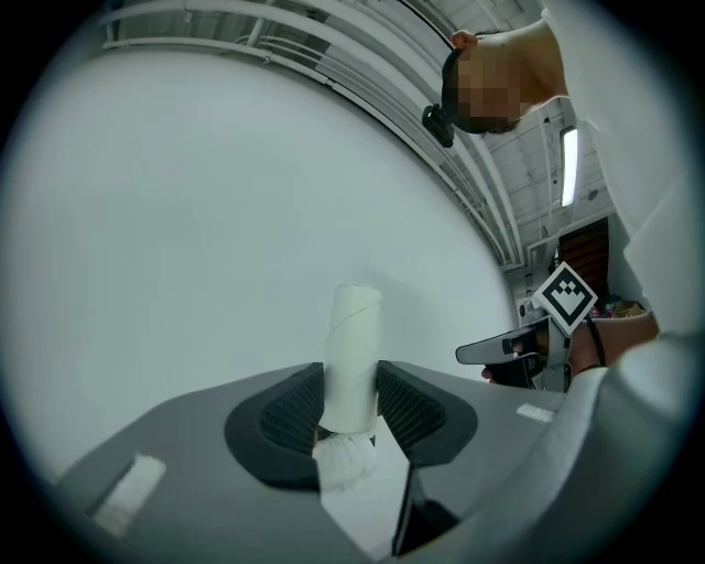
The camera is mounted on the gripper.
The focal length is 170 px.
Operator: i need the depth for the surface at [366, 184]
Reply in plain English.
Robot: The surface at [366, 184] has a depth from the camera of 55.8 cm.
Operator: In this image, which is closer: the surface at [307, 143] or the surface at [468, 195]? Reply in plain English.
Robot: Of the surface at [468, 195] and the surface at [307, 143], the one nearer the lens is the surface at [307, 143].
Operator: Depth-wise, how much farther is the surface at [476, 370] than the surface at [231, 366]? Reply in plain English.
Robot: Depth-wise, the surface at [476, 370] exceeds the surface at [231, 366] by 54.0 cm.
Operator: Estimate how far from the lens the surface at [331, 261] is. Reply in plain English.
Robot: The surface at [331, 261] appears at a camera distance of 37.5 cm.
